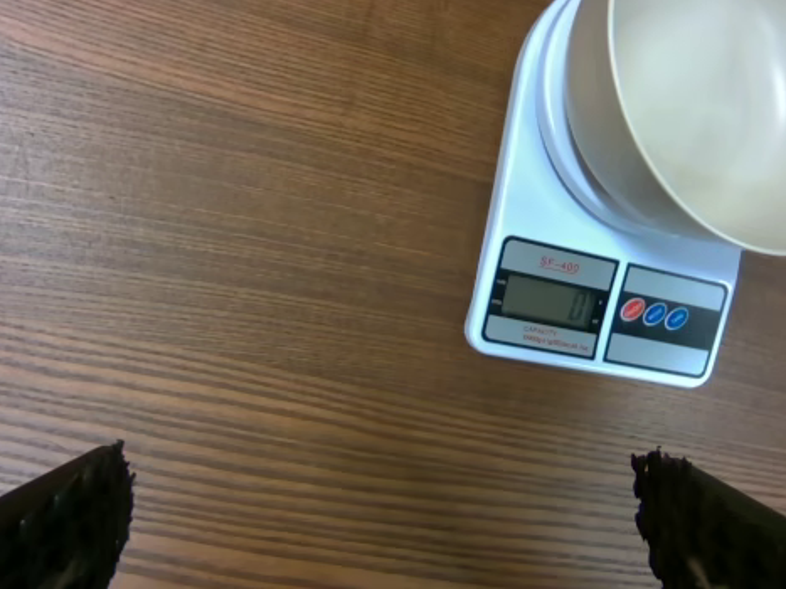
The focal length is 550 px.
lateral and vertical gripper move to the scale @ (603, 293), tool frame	Right: 11.0 centimeters, down: 5.9 centimeters
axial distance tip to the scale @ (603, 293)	19.0 centimeters
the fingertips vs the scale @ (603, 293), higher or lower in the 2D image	Lower
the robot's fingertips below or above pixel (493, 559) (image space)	Above
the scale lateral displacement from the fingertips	Right: 11.0 centimeters
